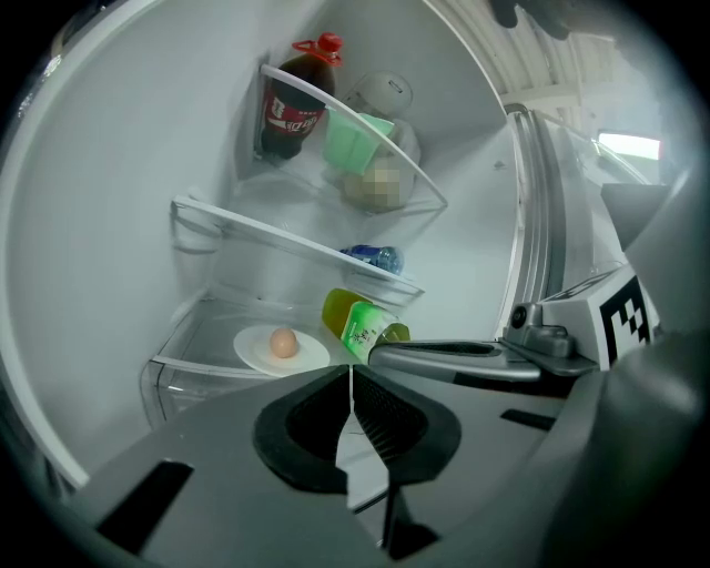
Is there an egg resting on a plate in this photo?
Yes, an egg is resting on a white plate.
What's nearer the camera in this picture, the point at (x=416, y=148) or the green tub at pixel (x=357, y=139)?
the green tub at pixel (x=357, y=139)
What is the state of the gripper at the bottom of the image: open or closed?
Closed, or nearly so
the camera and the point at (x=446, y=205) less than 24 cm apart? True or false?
false
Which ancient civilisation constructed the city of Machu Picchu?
The Inca civilisation
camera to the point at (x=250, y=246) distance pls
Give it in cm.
38.1 cm
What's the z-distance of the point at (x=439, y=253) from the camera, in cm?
32.0 cm
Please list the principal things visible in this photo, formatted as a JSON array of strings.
["refrigerator interior", "shelves", "dark cola bottle with a red cap", "light green container", "clear plastic bottle with a blue label", "bottle of yellow-green liquid", "white plate", "brown egg", "gripper", "black-and-white fiducial marker"]
